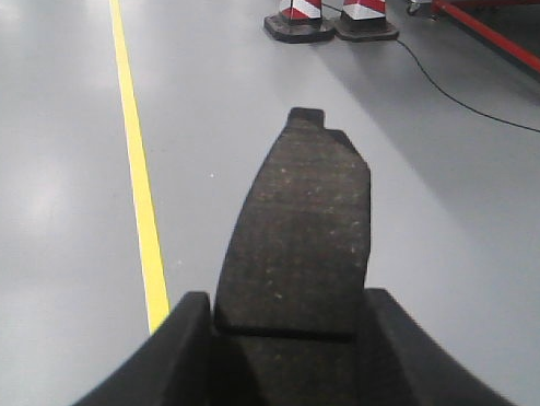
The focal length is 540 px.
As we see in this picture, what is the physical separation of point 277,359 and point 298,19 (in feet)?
10.088

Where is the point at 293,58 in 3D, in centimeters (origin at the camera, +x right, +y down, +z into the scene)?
(12.3, -76.0, 281.8)

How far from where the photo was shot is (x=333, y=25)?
3.115 m

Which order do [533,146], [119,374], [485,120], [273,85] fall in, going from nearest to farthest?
[119,374], [533,146], [485,120], [273,85]

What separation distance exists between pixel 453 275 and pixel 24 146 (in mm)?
1589

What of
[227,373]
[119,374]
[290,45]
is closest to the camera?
[119,374]

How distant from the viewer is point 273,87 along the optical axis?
2.537m

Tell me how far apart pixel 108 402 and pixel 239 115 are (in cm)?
226.0

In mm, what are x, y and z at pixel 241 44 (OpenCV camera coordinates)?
(-159, -870, 2944)

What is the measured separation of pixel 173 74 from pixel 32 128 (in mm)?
721

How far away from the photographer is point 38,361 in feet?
4.264

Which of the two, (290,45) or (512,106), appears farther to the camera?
(290,45)

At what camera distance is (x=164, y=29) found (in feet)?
10.134

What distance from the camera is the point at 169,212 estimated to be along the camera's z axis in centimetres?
175.9

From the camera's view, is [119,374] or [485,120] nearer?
[119,374]

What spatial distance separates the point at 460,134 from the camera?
224.3 cm

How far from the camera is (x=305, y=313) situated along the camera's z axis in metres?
0.119

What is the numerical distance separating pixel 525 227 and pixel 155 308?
3.957 ft

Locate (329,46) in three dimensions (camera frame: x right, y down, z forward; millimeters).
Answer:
(332, -874, 2985)

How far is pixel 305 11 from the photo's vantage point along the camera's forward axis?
9.789ft

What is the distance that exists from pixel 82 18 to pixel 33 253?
2059 mm

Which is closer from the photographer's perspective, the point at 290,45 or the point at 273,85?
the point at 273,85

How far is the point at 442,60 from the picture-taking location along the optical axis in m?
2.857
